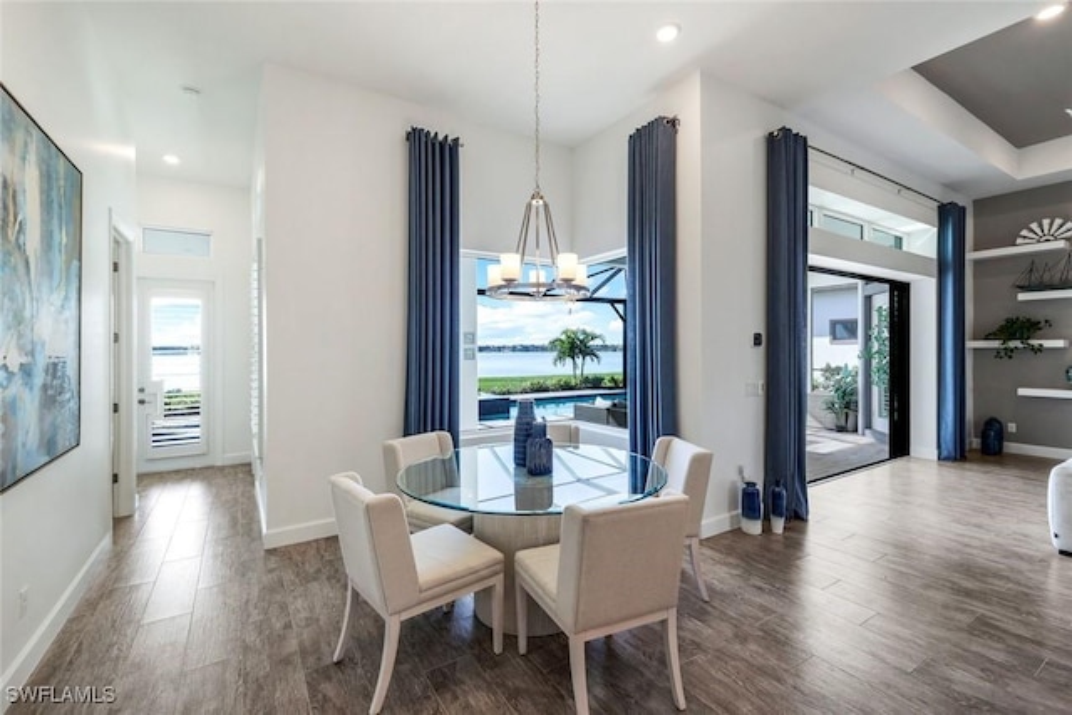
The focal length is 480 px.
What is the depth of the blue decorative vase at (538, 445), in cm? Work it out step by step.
Endpoints: (539, 420), (539, 476)
True size ≈ 31.0 cm
Apparent size = 476 − 420 = 56 px
Depth = focal length × true size / apparent size = 480 × 31.0 / 56 = 265.7 cm
